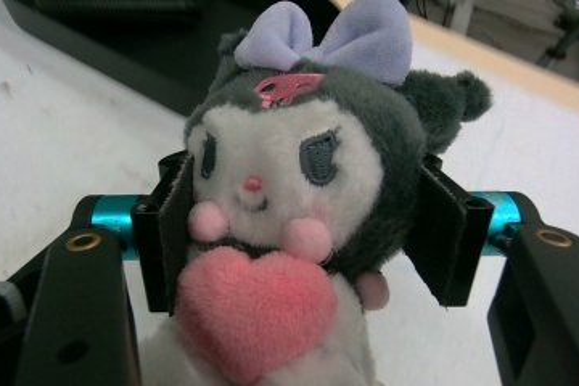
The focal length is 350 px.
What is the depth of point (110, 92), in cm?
24.1
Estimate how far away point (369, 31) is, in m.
0.103
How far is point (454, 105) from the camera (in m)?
0.106
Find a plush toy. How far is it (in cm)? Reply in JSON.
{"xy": [317, 124], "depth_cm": 8.8}
